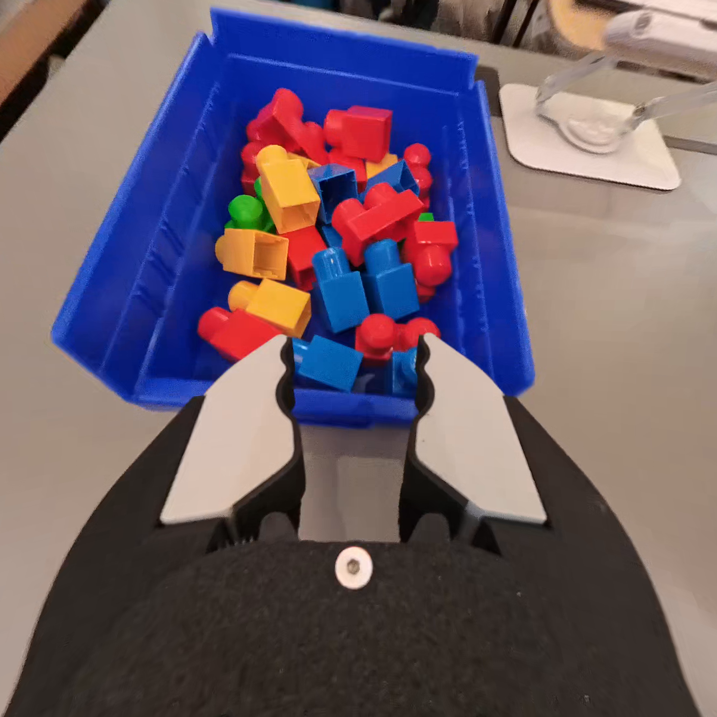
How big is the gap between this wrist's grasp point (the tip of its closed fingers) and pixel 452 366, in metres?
0.054

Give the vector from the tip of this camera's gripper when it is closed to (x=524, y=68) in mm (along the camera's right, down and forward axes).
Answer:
(247, -421, 303)

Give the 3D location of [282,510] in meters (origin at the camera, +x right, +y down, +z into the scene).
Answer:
(-0.018, 0.036, 0.072)

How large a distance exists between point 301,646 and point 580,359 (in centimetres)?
31.2

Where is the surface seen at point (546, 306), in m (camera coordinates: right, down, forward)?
(0.181, -0.050, 0.289)

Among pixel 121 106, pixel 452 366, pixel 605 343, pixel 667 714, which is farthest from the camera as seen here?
pixel 121 106

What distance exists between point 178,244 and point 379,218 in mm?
137

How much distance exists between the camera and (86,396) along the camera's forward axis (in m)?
0.213

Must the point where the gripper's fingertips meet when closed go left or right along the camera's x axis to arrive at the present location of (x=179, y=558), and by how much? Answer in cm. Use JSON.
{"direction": "left", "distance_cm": 3.1}

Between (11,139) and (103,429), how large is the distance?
316 millimetres

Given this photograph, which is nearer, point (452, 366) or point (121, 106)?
point (452, 366)

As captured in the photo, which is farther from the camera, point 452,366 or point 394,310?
point 394,310

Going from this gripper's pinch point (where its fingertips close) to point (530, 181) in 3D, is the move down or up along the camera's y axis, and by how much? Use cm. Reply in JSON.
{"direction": "up", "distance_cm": 19.9}

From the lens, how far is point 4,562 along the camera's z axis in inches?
6.89

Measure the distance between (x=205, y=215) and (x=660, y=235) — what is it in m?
0.476

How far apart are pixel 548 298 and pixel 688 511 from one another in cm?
19.9

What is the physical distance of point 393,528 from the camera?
0.672 ft

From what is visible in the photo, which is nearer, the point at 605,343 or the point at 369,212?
the point at 369,212

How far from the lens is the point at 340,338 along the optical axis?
0.821 feet

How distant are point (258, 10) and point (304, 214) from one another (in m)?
0.430

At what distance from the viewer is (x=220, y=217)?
25.1 cm

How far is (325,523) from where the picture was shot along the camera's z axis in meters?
0.201

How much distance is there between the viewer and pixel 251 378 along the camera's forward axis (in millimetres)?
97

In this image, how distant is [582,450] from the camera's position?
0.786 feet

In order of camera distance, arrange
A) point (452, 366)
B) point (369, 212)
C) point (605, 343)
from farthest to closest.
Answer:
point (605, 343), point (369, 212), point (452, 366)

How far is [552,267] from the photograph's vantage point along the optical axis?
0.308 m

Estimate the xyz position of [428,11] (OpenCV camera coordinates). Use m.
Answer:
(0.358, -1.763, 1.530)
